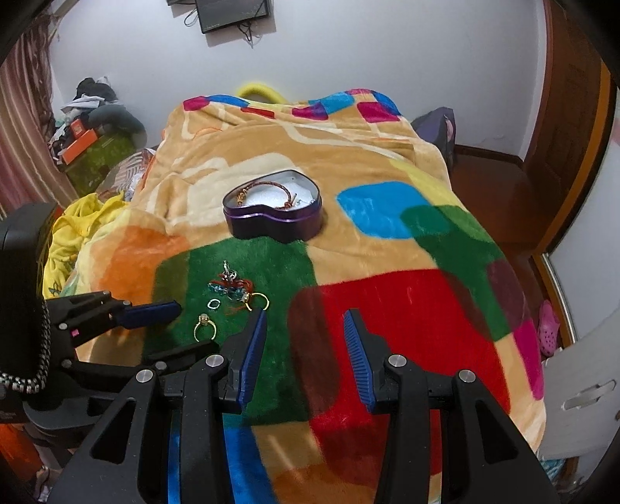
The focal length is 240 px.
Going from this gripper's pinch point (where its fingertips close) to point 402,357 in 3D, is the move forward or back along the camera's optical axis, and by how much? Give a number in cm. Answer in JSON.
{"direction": "back", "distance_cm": 5.4}

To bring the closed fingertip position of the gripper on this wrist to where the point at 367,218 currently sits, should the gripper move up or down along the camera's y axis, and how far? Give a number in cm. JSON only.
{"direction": "up", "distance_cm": 7.6}

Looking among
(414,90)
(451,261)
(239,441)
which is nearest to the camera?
(239,441)

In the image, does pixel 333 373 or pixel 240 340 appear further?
pixel 333 373

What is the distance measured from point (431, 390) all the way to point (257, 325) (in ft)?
0.25

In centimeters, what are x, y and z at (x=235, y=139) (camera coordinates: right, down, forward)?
(-11.8, -20.7, 37.7)

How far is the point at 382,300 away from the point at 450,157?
140.5cm

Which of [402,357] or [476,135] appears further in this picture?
[476,135]

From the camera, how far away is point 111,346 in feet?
0.48

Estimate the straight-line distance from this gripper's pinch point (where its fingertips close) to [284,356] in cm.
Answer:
4.2

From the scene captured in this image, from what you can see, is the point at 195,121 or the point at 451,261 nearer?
the point at 451,261

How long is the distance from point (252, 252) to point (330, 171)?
162 millimetres

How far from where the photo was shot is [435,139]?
3.543 ft

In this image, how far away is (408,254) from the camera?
0.20 m

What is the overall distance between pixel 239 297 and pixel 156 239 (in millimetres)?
149

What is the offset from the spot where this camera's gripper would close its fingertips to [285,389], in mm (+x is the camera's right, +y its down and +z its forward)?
(-12, 49, 8)

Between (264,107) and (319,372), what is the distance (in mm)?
805

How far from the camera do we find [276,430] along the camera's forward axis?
0.12 meters

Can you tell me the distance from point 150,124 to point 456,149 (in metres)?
2.27

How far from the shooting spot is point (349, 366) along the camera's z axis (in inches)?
5.64

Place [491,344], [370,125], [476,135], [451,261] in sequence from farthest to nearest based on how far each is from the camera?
1. [476,135]
2. [370,125]
3. [451,261]
4. [491,344]

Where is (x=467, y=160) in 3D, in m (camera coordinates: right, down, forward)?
(1.213, -0.703, 1.346)

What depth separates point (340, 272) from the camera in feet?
0.63

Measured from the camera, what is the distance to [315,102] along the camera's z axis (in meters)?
0.69

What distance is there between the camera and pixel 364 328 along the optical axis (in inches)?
3.87

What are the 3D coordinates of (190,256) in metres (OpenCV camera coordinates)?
(-0.116, 0.000, 0.232)

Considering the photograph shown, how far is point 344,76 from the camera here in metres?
1.10
